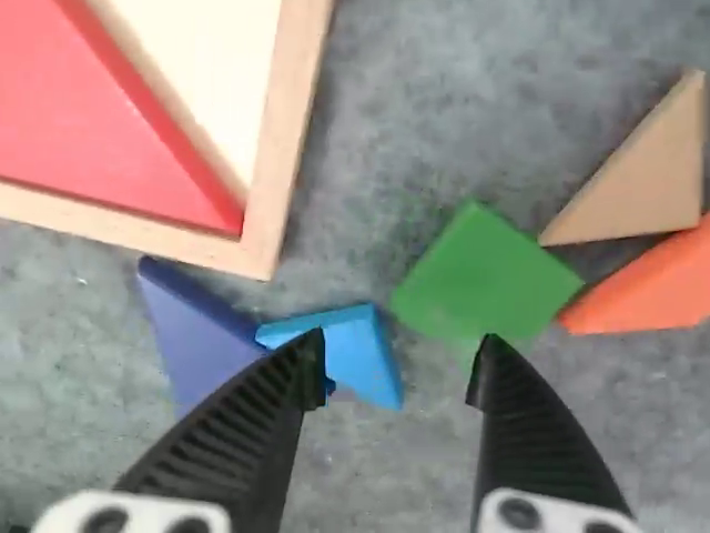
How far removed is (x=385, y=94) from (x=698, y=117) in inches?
2.69

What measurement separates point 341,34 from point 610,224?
7.7 cm

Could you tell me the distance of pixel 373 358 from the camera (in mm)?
141

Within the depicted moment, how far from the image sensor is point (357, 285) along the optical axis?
0.141 m

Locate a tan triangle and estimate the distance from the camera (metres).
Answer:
[637, 178], 0.115 metres

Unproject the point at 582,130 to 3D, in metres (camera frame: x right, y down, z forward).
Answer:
(0.054, -0.030, 0.117)

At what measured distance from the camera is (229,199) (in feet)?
0.412

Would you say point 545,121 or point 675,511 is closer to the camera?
point 545,121

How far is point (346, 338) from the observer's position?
13.9 cm

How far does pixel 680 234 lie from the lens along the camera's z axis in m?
0.122

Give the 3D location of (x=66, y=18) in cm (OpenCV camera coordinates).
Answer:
(-5.8, -4.9, 10.2)

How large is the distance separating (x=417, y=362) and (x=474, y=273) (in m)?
0.038

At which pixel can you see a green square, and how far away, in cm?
(482, 278), 12.8 cm

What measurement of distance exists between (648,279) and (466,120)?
0.058 m

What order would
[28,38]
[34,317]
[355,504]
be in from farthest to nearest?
[355,504] → [34,317] → [28,38]

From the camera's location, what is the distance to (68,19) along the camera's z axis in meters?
0.103

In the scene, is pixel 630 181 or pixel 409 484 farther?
pixel 409 484

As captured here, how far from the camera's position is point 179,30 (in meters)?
0.109

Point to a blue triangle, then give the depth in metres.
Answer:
(346, 345), 0.140 metres

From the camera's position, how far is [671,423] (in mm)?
156
